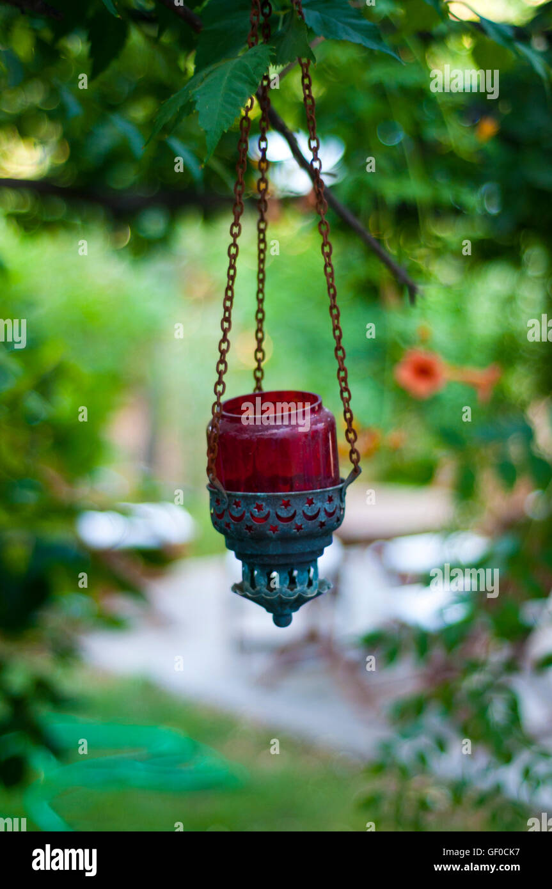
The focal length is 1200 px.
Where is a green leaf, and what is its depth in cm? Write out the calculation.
Position in the image: (228, 91)
Edge pixels: (206, 157), (262, 45)
Span in pixels = sqrt((262 - 206)**2 + (157 - 45)**2) = 125 px
Real span ~ 7.2 cm
Depth = focal length * real span / span in pixels = 1200 * 7.2 / 125 = 69.1 cm
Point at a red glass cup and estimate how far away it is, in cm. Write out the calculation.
Position in the image: (276, 442)
Edge pixels: (219, 441), (336, 444)
Span in pixels = sqrt((336 - 219)**2 + (444 - 441)**2) = 117 px
Real span ~ 7.7 cm
Depth = focal length * real span / span in pixels = 1200 * 7.7 / 117 = 79.0 cm
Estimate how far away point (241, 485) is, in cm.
79.0
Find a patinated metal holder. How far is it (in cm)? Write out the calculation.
Position in the image: (280, 542)
Edge pixels: (276, 625), (282, 494)
Span in pixels = sqrt((282 - 276)**2 + (625 - 494)**2) = 131 px
Real span ~ 8.7 cm
Depth = focal length * real span / span in pixels = 1200 * 8.7 / 131 = 79.7 cm
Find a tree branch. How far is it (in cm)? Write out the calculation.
Position in the image: (343, 208)
Edge pixels: (258, 96), (414, 300)
Span in pixels = sqrt((414 - 258)**2 + (300 - 96)**2) = 257 px
Real span ~ 19.8 cm
Depth = focal length * real span / span in pixels = 1200 * 19.8 / 257 = 92.5 cm
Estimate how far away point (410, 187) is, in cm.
135.7
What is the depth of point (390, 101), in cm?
132.0
